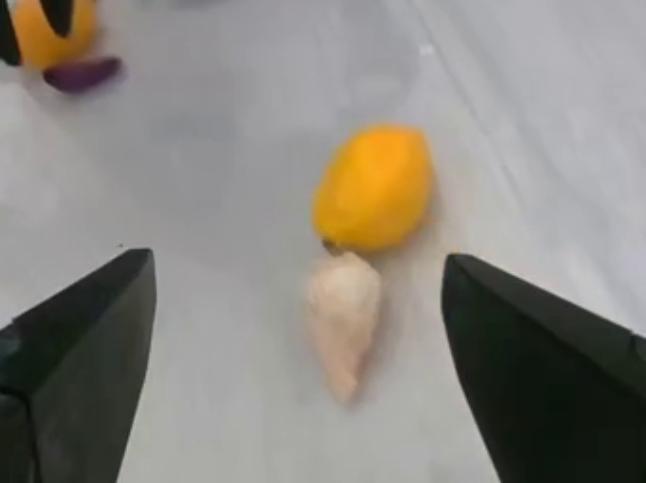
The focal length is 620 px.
Question: How wide do my fingers need to spread to hold the garlic bulb? Give it in millimetres.
Answer: 30

Question: length the garlic bulb please
Give it in millimetres.
Answer: 69

Question: In this picture, how far from the camera is the yellow fruit? Give it in millimetres.
Answer: 279

